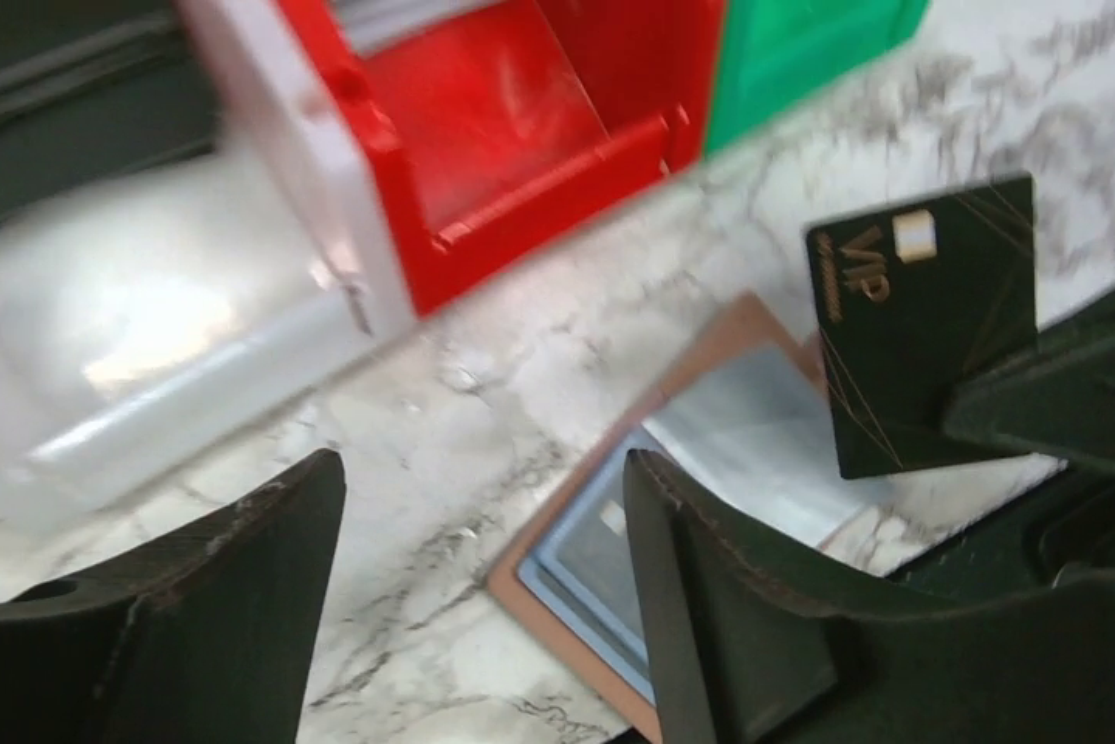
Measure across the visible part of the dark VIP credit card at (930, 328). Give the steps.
Actual size ≈ 5.5 cm
Opposite edges: (823, 344), (1035, 313)
Size in the image = √((1035 − 823)² + (344 − 313)²) = 214 px
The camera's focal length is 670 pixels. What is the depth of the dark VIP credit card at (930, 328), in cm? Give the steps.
Distance from the camera = focal length × actual size ÷ size in the image = 670 × 5.5 ÷ 214 = 17.2 cm
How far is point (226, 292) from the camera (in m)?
0.222
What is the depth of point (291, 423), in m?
0.229
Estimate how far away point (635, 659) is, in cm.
25.8
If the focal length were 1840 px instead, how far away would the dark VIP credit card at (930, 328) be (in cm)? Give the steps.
Distance from the camera = focal length × actual size ÷ size in the image = 1840 × 5.5 ÷ 214 = 47.3 cm
